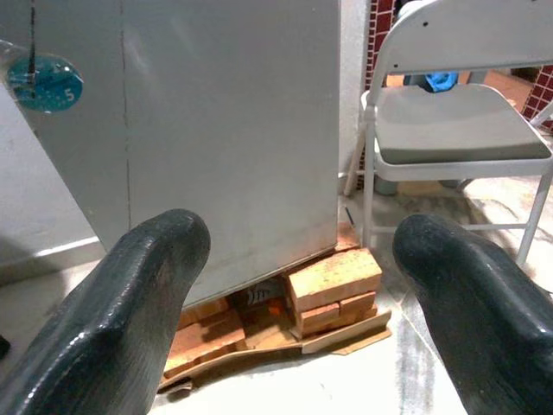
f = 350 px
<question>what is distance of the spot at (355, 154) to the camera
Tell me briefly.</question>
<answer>998 mm, roughly.</answer>
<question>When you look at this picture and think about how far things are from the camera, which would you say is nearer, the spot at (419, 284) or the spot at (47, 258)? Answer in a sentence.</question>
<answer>It looks like the spot at (419, 284) is nearer.</answer>
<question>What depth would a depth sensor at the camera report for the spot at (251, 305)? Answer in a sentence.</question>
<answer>It's about 952 mm away.</answer>
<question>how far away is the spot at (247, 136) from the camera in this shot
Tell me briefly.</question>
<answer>About 546 mm from the camera.</answer>
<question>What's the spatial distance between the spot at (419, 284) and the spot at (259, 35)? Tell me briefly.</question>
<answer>roughly 453 mm</answer>
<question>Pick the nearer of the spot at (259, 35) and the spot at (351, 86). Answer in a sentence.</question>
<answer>The spot at (259, 35) sits closer.</answer>
